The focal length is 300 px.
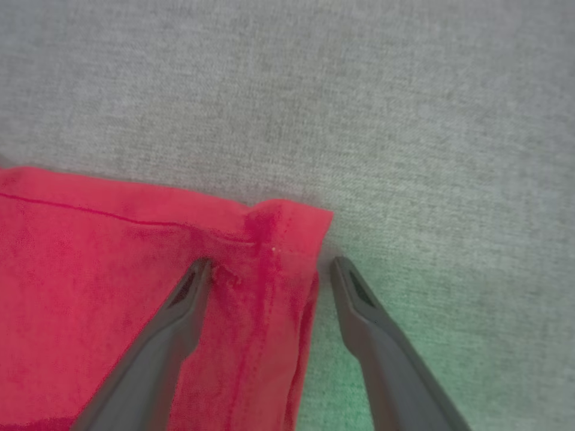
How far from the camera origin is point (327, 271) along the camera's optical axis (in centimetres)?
10.0

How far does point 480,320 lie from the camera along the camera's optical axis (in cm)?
10.3

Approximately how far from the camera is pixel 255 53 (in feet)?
0.356

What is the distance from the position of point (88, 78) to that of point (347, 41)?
98mm

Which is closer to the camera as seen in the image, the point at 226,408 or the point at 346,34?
the point at 226,408

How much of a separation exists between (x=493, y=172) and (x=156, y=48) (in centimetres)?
13.0

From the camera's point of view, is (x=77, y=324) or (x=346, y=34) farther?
(x=346, y=34)

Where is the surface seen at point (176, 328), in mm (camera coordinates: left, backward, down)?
(28, -72, 28)

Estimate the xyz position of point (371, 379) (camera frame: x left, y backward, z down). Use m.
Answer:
(-0.020, -0.072, 0.040)

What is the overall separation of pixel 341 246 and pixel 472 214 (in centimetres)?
4.7

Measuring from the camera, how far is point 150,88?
10.4cm

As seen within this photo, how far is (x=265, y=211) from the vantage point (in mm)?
97

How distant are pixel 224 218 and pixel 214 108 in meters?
0.041

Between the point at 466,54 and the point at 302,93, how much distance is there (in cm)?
6.5

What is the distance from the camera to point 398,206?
0.343 feet

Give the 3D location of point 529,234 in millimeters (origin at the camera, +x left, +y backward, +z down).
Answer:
(-83, -107, 7)

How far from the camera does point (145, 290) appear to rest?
95 millimetres

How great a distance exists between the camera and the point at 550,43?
0.390 ft

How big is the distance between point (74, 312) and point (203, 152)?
0.069 m

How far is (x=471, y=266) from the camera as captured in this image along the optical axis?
10.4cm
